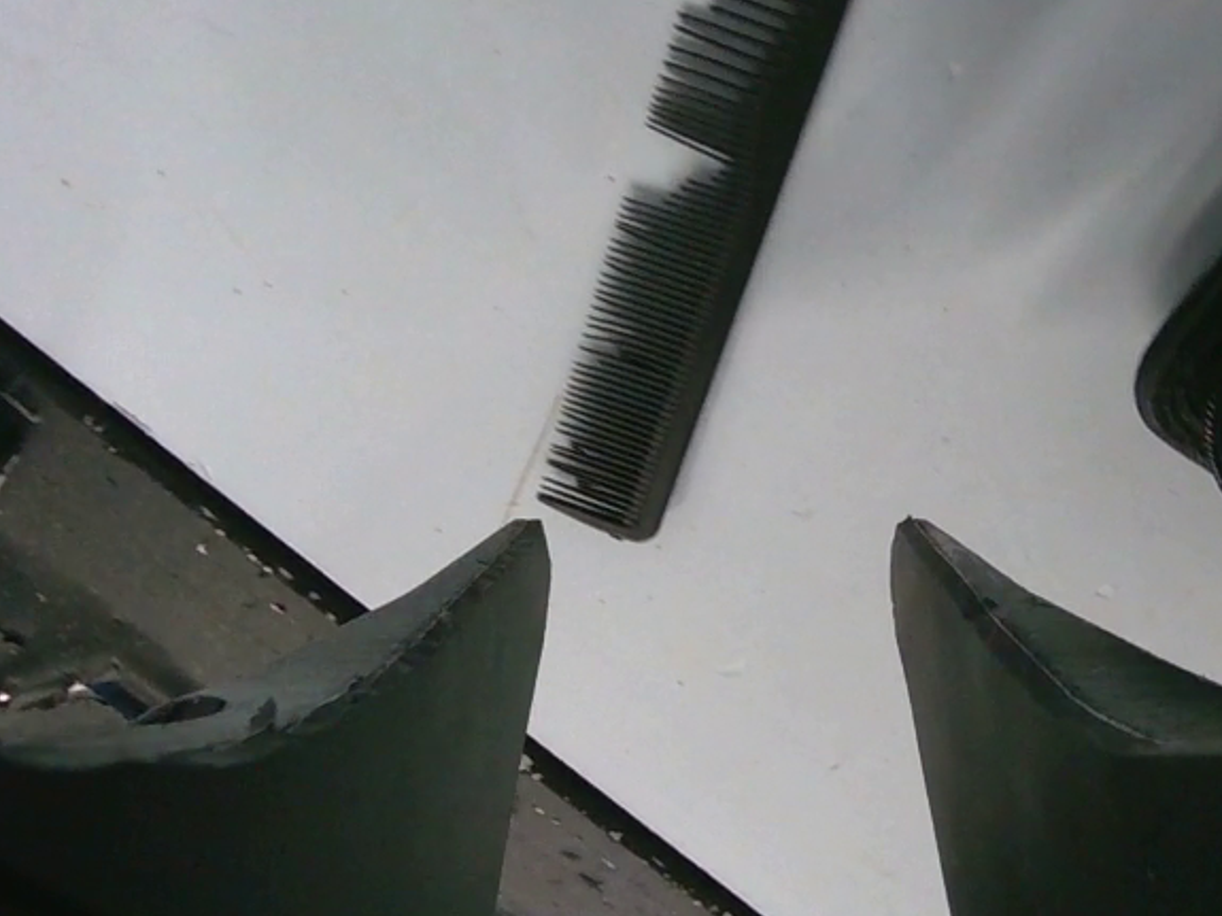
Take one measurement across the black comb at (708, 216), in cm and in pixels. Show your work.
Actual span ≈ 2.6 cm
Edges: (632, 190), (763, 235)
Span in pixels = √((763 - 632)² + (235 - 190)²) = 139 px
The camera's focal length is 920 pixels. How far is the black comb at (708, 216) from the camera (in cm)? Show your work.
Depth = focal length · actual span / span in pixels = 920 · 2.6 / 139 = 17.2 cm
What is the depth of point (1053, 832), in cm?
7.7
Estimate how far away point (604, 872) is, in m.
0.242
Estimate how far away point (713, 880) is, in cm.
24.3
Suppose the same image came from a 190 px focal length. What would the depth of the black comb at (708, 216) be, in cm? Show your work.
Depth = focal length · actual span / span in pixels = 190 · 2.6 / 139 = 3.6 cm
